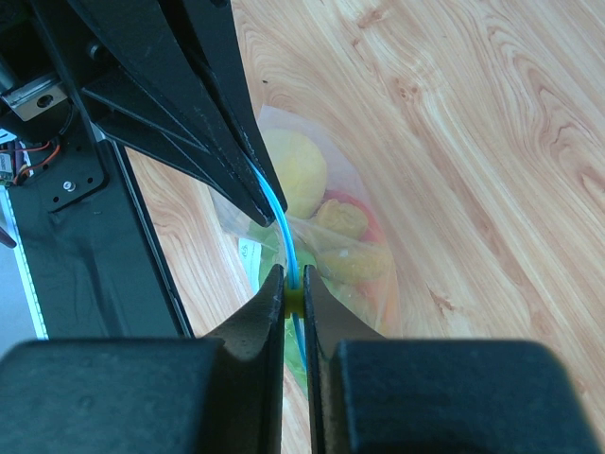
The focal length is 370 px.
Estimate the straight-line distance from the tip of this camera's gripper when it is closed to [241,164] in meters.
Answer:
0.051

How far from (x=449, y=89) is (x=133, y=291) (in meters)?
0.344

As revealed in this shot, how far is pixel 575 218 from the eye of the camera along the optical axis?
292 mm

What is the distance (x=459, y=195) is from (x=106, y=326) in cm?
33.5

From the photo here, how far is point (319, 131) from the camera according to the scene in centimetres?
34.5

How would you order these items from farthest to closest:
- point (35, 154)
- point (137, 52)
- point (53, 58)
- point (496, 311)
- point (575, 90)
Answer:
point (35, 154) → point (575, 90) → point (496, 311) → point (53, 58) → point (137, 52)

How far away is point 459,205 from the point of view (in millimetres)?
309

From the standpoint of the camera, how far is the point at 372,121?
0.338 metres

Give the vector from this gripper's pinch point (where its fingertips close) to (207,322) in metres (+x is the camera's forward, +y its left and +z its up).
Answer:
(0.173, 0.079, -0.065)

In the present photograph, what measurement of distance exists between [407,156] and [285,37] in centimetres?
17.9

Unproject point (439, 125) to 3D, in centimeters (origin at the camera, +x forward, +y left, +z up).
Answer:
(32.7, -12.6, 9.0)

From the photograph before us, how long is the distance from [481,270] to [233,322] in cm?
26.4

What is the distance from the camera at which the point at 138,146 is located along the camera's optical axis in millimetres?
142

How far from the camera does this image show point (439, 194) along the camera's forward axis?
314mm

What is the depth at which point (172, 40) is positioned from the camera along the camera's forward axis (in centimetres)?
9.6

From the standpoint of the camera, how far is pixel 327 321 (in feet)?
0.291

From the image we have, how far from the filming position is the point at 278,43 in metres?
0.373

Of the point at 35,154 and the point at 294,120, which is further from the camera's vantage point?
the point at 35,154

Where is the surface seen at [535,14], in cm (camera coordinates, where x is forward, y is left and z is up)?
(33.5, -22.0, 19.5)

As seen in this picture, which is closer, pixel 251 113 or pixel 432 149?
pixel 251 113

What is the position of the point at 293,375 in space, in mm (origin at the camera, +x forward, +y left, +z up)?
(298, 4, -122)

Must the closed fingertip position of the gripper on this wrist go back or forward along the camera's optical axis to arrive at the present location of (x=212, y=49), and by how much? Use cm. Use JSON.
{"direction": "back", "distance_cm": 4.5}

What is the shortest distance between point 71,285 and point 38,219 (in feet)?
0.267

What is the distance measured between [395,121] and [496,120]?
87 millimetres

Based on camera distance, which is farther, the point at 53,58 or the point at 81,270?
the point at 81,270

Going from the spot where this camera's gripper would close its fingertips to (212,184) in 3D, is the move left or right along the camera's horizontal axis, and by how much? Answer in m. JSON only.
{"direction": "left", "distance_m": 0.032}

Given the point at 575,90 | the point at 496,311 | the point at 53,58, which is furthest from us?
the point at 575,90
